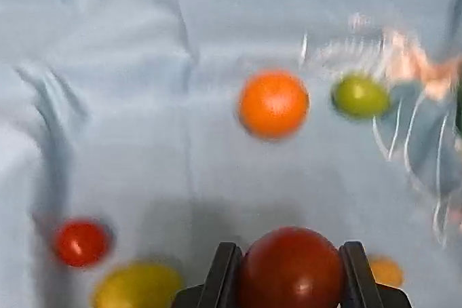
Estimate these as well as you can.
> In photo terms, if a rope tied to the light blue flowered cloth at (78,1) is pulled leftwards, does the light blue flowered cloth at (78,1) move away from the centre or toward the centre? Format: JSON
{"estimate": "away from the centre"}
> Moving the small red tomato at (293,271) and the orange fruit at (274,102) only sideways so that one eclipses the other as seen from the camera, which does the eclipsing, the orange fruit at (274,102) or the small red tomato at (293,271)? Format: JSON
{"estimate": "the small red tomato"}
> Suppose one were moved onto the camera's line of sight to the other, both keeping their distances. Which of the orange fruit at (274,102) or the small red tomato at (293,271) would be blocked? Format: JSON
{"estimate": "the orange fruit"}
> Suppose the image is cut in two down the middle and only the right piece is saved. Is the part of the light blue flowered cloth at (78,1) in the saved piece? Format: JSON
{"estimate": "no"}
